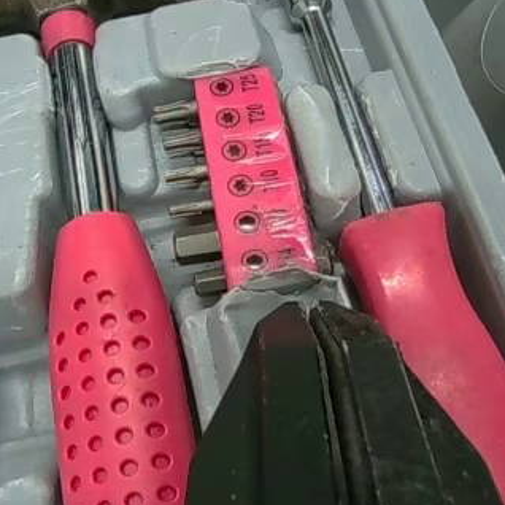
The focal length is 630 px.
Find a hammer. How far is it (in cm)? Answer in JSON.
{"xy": [123, 424], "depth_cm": 9.1}
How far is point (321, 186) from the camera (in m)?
0.109
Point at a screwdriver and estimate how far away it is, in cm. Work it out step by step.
Pixel: (396, 251)
Opposite edges: (363, 304), (453, 267)
Span in the image = sqrt((453 - 363)^2 + (304 - 267)^2) = 97 px
True span: about 1.6 cm
Depth = focal length * true span / span in the image = 630 * 1.6 / 97 = 10.4 cm
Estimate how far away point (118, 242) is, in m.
0.104
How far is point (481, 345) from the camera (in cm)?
9.5
